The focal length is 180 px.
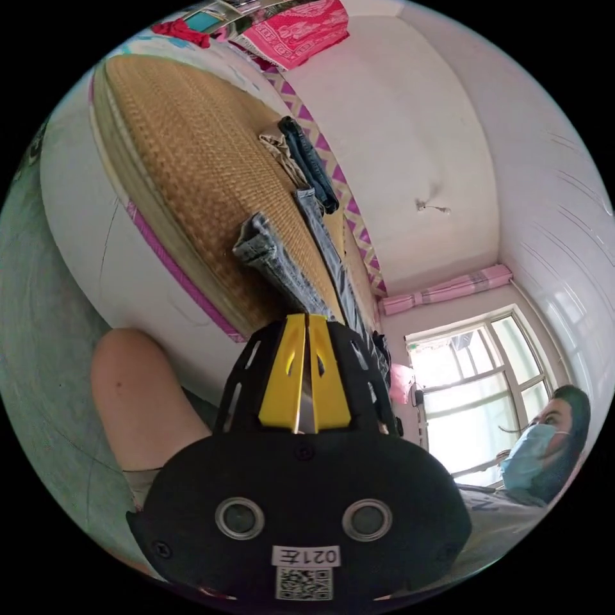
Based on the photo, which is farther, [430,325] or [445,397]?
[430,325]

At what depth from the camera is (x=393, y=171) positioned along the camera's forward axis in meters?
1.486

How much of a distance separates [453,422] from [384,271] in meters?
2.061

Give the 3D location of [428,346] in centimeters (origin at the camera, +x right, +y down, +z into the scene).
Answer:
(153.4, 44.4, 200.0)

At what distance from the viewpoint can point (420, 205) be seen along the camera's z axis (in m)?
1.663

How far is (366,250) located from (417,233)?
0.707m

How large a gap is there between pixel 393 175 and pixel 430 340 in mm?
2013

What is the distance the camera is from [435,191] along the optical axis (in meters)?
1.493

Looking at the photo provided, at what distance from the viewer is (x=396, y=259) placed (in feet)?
7.271

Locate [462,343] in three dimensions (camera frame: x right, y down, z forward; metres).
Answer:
(1.951, 0.408, 1.780)

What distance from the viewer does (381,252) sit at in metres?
2.184

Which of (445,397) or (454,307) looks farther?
(454,307)

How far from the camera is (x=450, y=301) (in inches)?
80.25

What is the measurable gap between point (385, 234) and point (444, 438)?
2.411 metres

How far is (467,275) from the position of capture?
1.940 m

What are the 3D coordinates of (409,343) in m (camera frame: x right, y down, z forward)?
(1.247, 0.401, 2.045)

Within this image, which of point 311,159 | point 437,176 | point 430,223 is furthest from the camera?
point 430,223

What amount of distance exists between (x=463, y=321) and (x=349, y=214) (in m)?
1.951

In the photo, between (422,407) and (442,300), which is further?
(442,300)

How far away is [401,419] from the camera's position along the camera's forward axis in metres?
1.464

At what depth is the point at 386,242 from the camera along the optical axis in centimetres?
208.3

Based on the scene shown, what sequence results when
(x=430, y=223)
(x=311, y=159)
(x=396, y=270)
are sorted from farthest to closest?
(x=396, y=270), (x=430, y=223), (x=311, y=159)

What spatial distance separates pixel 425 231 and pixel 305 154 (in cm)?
212.0
